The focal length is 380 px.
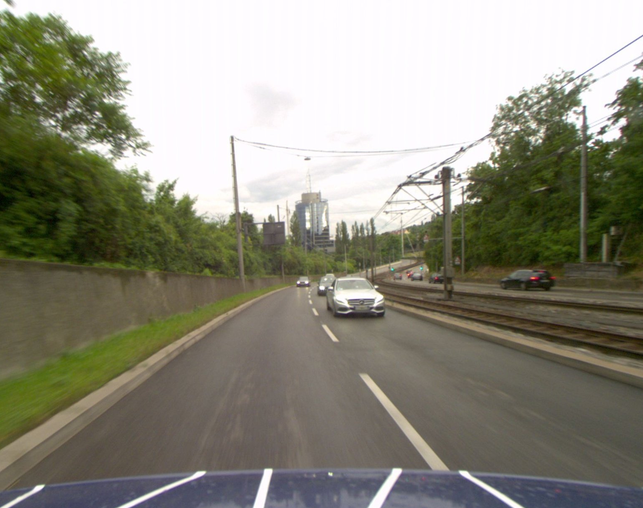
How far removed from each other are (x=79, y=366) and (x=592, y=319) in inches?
546

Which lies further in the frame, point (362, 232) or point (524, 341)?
point (362, 232)

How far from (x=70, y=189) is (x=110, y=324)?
3.34 meters

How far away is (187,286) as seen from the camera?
1377 cm

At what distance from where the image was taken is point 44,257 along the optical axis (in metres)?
7.53

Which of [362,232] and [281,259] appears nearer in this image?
[362,232]

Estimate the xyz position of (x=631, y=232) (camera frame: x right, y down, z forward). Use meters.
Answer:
(20.50, -1.27, 29.28)

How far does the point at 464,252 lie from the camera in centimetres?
5646

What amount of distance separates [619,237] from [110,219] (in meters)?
29.8

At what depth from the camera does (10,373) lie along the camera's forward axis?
441 cm

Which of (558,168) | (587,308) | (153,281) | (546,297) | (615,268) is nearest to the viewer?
(153,281)

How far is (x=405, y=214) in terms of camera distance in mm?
21214

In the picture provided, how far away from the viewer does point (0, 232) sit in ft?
22.0

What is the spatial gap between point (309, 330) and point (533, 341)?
18.4 feet

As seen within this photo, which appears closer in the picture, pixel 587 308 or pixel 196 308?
pixel 196 308

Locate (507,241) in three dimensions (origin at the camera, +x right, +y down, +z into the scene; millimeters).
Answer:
(16556, -984, 38012)

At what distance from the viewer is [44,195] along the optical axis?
23.9ft

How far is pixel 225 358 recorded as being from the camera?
7.42 metres

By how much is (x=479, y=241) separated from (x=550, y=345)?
134 ft

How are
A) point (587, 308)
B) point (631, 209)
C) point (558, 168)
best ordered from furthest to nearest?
point (558, 168) > point (631, 209) > point (587, 308)

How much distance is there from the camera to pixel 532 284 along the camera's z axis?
28121 mm

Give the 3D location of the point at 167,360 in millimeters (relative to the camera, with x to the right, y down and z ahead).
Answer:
(-2892, 1970, 6605)

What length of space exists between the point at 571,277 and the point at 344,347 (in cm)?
2718
